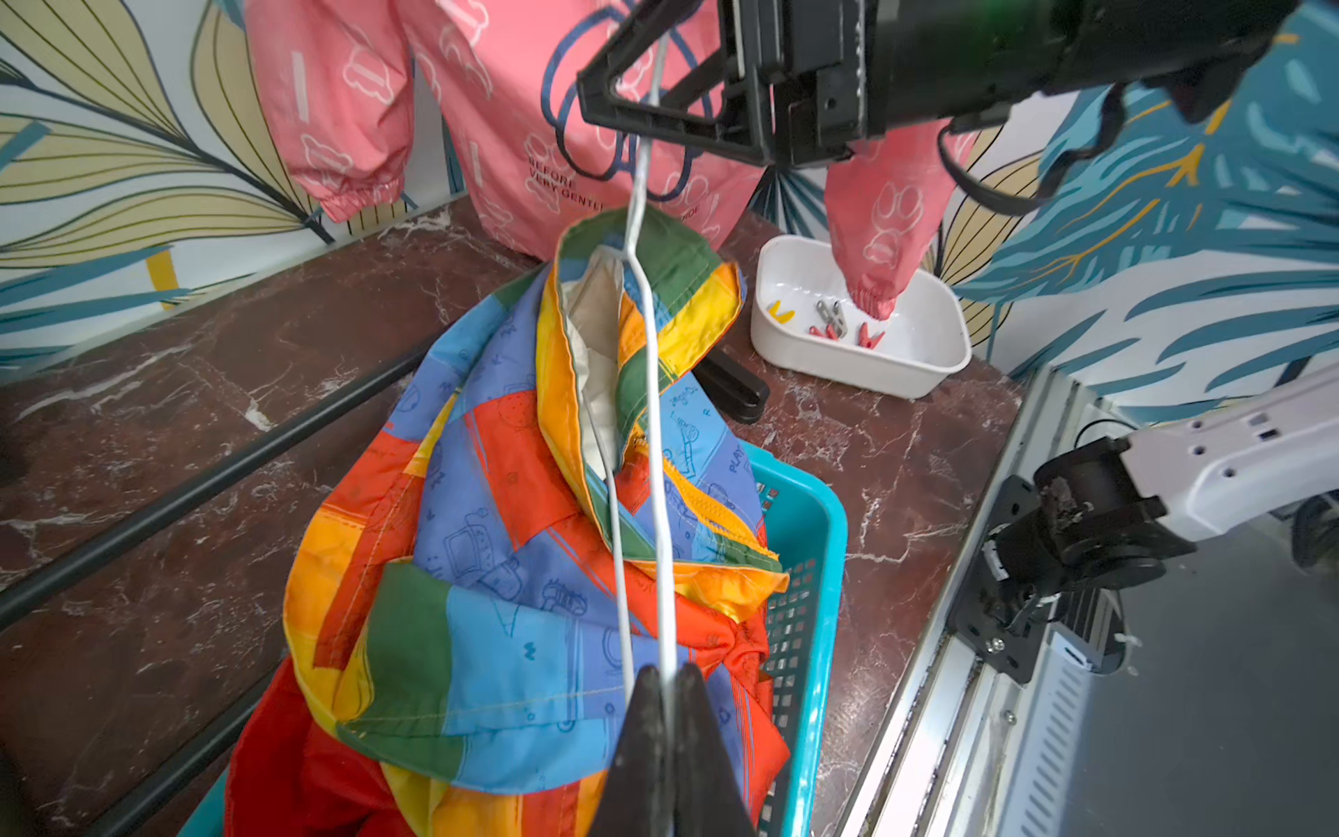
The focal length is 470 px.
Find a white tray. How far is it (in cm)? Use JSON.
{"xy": [918, 333], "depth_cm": 59.8}
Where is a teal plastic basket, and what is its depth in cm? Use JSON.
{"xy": [802, 507], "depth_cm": 35.0}
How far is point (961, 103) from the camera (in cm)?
15.7
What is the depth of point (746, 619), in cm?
25.1
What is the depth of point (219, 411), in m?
0.415
